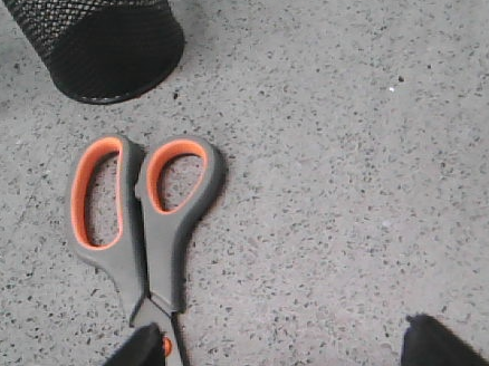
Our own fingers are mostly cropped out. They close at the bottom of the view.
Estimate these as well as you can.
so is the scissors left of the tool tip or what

yes

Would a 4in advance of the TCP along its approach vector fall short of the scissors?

yes

